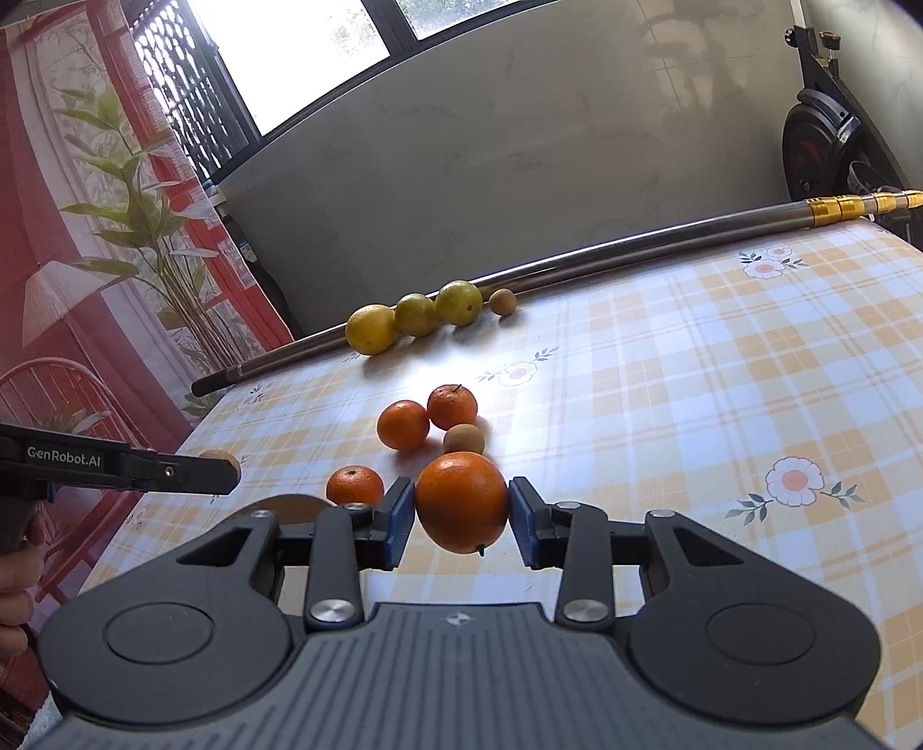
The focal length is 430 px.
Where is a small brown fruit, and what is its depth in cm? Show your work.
Location: (462, 436)
Edge pixels: (443, 438), (484, 438)
Span in the image = 484 − 443 = 41 px
Real span ≈ 2.5 cm
Depth = focal length × real span / span in the image = 430 × 2.5 / 41 = 26.2 cm
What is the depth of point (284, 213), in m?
1.53
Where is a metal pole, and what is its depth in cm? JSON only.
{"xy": [706, 235], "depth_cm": 35.9}
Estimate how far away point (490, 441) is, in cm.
28.3
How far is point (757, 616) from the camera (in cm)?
4.6
